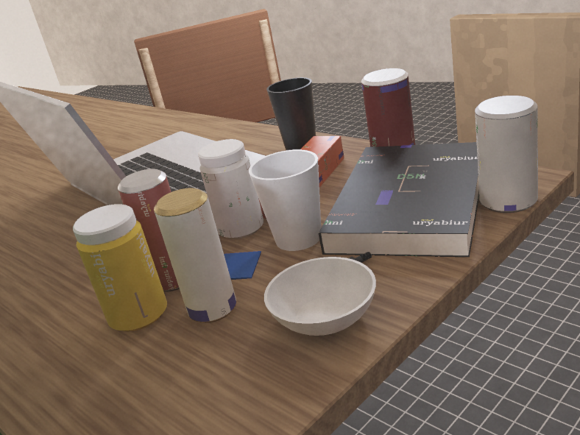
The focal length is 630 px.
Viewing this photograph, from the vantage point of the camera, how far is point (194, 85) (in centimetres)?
199.4

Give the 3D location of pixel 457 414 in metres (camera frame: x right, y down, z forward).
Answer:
(0.399, 0.470, 1.488)

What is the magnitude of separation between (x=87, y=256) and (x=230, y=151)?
218 millimetres

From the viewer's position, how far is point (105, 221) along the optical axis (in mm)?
619

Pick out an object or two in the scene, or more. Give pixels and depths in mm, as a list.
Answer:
- tile [242, 264]: 734 mm
- can [507, 153]: 688 mm
- jar [230, 188]: 757 mm

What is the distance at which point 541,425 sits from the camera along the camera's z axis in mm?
1415

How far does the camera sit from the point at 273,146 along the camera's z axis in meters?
1.060

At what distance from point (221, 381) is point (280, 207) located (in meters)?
0.221

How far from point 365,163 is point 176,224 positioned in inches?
13.75

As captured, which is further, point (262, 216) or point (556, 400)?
point (556, 400)

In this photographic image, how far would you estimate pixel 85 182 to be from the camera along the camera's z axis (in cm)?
96.1

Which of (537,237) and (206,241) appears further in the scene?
(537,237)

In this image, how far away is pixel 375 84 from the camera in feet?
2.824

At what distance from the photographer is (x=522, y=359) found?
1.606 metres

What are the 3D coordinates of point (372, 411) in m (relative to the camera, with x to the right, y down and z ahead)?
(0.203, 0.481, 1.546)

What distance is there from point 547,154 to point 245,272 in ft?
6.060

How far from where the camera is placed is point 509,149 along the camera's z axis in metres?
0.685

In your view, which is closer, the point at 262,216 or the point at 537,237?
the point at 262,216
